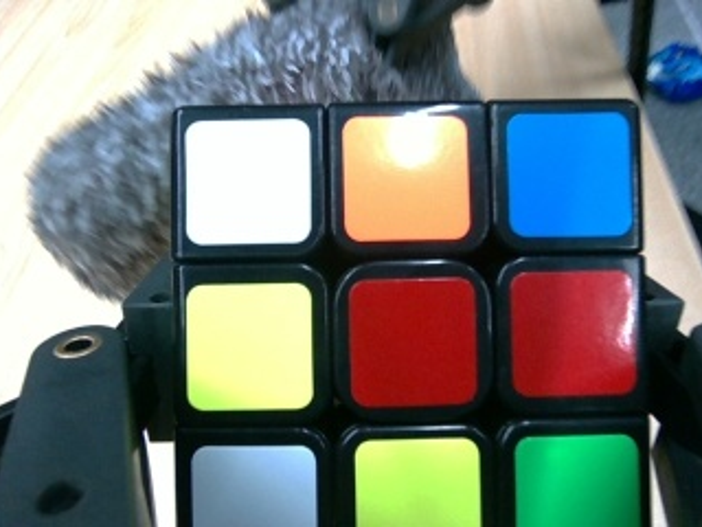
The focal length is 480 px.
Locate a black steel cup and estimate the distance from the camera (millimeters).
No black steel cup visible
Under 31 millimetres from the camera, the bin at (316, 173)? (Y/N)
No bin in this image
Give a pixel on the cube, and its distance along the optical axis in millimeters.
(409, 319), 71 millimetres
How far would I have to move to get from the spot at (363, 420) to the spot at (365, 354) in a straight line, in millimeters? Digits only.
10
